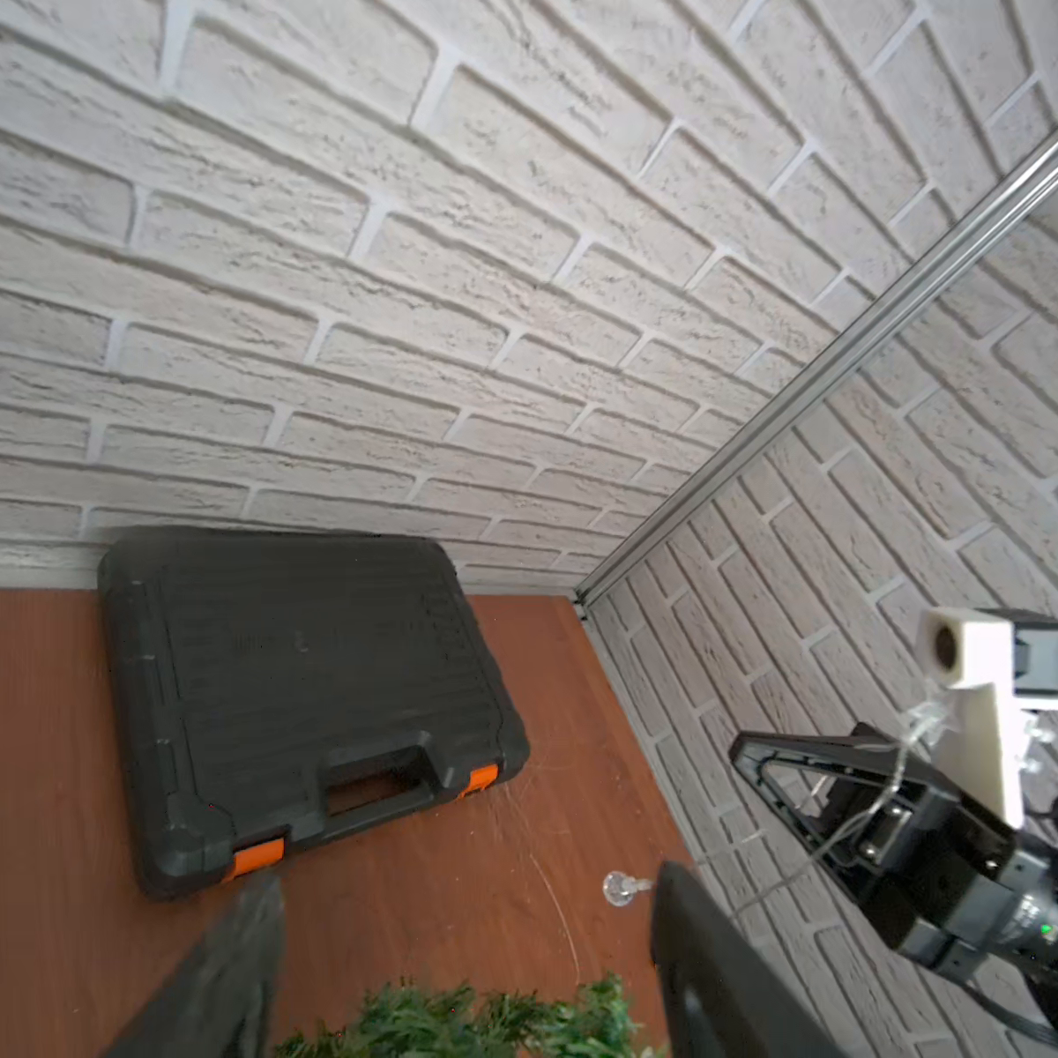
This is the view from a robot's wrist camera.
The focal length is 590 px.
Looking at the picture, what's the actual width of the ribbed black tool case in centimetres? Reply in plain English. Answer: Around 35.1 cm across.
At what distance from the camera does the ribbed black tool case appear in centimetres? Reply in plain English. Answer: Depth: 53.2 cm.
